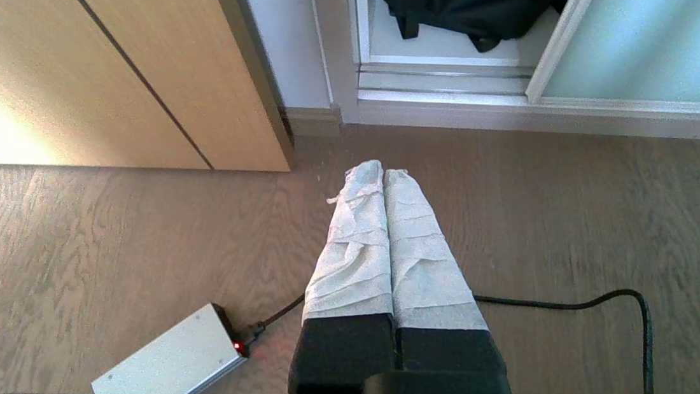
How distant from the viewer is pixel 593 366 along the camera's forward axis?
25.51 inches

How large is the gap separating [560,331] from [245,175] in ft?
2.07

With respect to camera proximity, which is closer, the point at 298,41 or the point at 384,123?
the point at 298,41

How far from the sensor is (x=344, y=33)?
2.112 ft

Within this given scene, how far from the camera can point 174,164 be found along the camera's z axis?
0.79m

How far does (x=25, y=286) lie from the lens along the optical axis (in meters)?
0.75

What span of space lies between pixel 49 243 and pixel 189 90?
47.8cm

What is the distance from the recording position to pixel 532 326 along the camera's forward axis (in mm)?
679

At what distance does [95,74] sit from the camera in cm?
55.2

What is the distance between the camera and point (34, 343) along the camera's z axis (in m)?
0.71

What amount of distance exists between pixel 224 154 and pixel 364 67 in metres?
0.33

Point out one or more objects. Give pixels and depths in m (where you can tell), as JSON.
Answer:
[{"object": "cable", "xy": [628, 292]}, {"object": "wood floor", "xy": [122, 247], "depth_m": 0.774}, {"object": "silver box", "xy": [170, 365], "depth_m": 0.628}, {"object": "bottom shelf", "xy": [441, 42], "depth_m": 0.835}]

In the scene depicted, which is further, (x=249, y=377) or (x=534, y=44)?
(x=534, y=44)

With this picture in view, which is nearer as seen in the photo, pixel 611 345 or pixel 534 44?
pixel 611 345

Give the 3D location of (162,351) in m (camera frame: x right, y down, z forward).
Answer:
(-0.293, 0.242, 0.637)

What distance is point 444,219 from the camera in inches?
30.16

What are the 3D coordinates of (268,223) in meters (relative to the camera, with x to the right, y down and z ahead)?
(-0.153, 0.051, 0.780)

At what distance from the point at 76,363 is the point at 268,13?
0.66 metres
